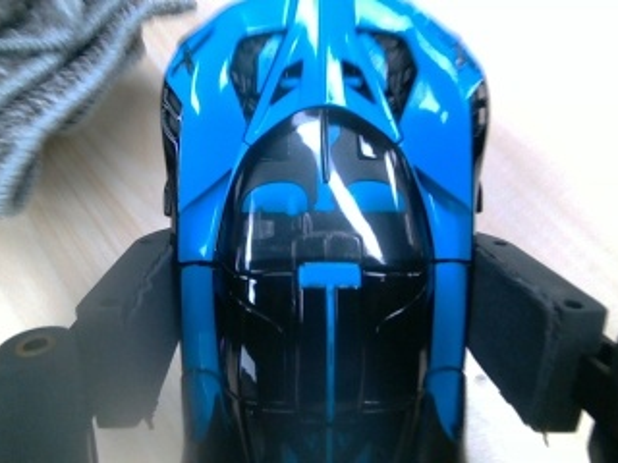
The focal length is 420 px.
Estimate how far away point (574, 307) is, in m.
0.065
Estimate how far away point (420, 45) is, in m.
0.081
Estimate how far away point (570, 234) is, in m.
0.142
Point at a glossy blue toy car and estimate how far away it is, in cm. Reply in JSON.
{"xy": [323, 112], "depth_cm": 8.0}
